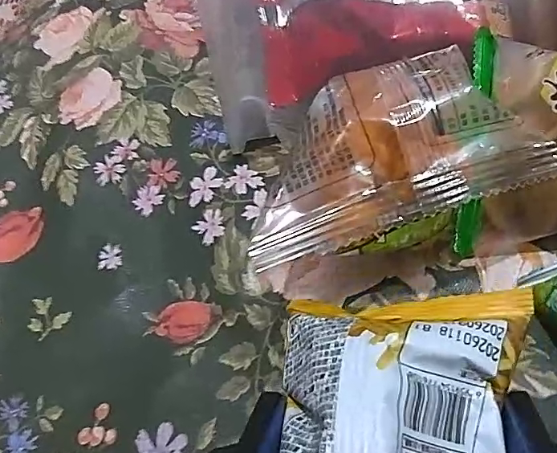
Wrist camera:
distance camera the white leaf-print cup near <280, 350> I don't see the white leaf-print cup anywhere in the frame.
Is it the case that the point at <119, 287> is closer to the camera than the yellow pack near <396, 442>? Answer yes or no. no
